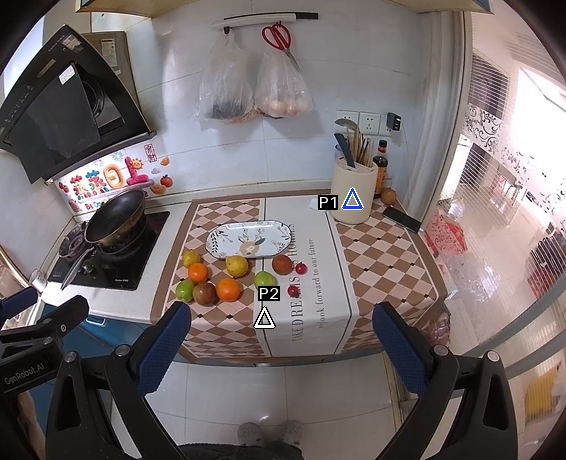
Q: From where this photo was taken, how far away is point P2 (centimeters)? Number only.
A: 52.4
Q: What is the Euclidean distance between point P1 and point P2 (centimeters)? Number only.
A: 45.2
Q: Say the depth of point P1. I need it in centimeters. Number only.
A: 67.2
